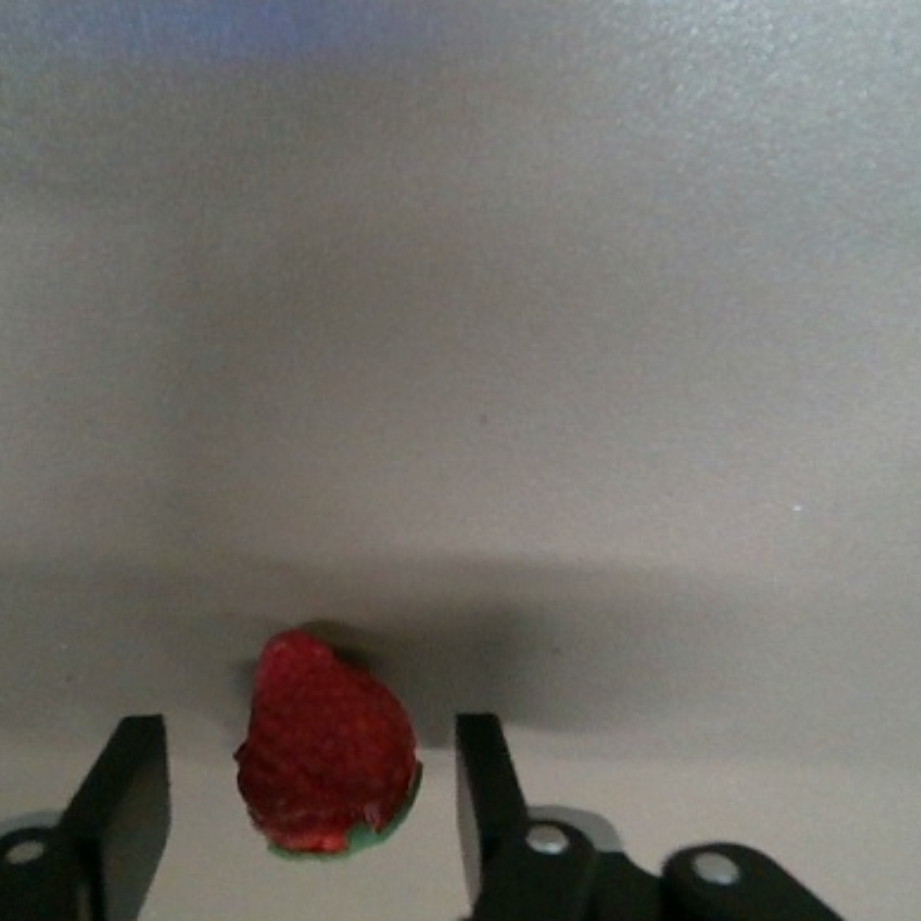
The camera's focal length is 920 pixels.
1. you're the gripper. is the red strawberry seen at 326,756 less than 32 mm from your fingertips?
Yes.
